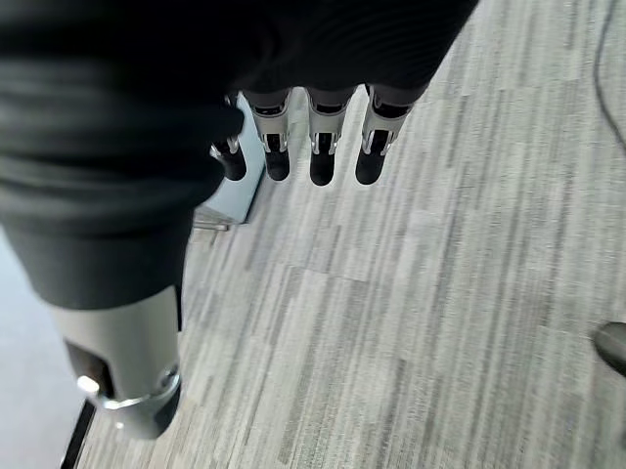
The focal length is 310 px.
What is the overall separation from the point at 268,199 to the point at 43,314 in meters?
0.877

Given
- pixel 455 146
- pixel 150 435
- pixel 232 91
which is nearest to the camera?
pixel 232 91

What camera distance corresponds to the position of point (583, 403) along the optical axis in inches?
17.33

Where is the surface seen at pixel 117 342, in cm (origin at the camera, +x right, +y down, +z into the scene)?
(-3.6, 1.9, 6.2)

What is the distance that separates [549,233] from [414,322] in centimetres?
28.2

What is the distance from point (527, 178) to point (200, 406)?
98.9 cm

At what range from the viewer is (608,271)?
474 millimetres

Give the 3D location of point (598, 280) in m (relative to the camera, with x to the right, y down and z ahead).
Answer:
(0.466, 0.049, 0.477)

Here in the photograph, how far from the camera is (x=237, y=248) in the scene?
1024 mm

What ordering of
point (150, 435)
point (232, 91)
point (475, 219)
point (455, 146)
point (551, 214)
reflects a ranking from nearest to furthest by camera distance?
1. point (232, 91)
2. point (150, 435)
3. point (551, 214)
4. point (475, 219)
5. point (455, 146)

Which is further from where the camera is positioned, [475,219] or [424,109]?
[424,109]

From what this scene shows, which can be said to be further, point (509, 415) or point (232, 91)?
point (509, 415)

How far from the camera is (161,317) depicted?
6.7 cm

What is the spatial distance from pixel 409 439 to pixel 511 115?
0.671 metres

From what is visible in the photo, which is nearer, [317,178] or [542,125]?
[317,178]

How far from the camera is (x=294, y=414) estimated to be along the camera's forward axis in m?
0.716

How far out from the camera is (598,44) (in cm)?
58.2

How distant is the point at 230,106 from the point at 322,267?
2.437ft

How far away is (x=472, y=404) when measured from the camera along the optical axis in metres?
0.524

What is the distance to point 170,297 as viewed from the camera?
67 millimetres

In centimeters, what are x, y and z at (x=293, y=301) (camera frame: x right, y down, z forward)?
(-1.0, 13.8, 81.8)

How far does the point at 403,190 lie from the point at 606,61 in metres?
0.427

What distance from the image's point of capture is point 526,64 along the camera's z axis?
652 mm
